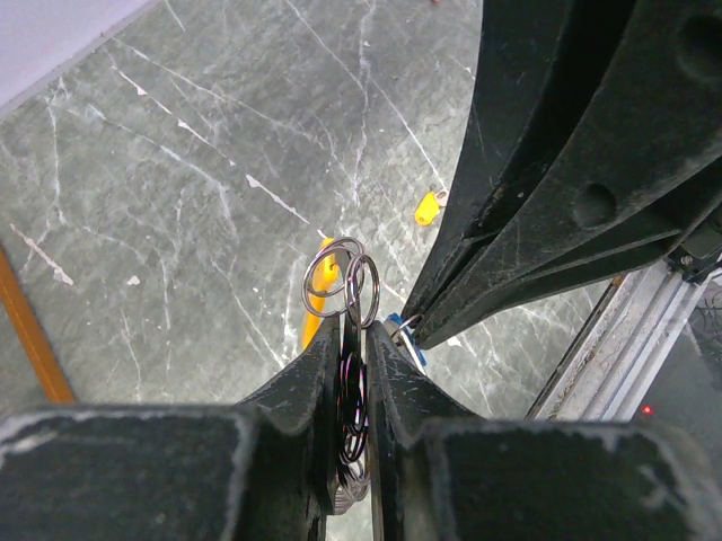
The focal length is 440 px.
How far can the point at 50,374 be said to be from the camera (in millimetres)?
435

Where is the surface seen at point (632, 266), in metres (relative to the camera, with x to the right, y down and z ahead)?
(0.081, -0.002, 0.130)

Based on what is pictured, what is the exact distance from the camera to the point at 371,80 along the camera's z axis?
600 mm

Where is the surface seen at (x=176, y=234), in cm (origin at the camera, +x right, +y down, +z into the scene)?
(-21.4, -4.5, 51.4)

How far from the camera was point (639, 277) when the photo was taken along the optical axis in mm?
554

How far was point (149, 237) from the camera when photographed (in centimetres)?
51.0

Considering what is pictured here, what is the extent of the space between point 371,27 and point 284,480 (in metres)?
0.69

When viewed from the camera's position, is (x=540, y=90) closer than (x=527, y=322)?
Yes

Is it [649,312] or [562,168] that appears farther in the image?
[649,312]

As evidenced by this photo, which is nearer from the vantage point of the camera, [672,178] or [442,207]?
[672,178]

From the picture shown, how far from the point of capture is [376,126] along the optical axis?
58.0 centimetres

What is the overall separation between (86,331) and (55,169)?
0.21m

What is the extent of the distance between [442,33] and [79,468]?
0.72m

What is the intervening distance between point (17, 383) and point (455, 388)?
46.3 centimetres

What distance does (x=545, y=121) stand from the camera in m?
0.09

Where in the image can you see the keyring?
(344, 276)

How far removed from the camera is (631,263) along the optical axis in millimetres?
130

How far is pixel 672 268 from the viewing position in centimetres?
56.2
